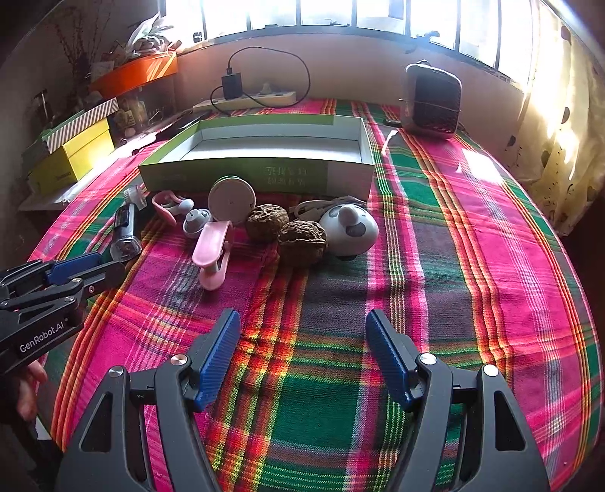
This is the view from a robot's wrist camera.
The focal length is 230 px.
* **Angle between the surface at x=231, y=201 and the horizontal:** 69 degrees
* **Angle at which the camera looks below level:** 47 degrees
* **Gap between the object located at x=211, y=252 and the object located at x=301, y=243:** 1in
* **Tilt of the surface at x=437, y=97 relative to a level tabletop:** 81 degrees
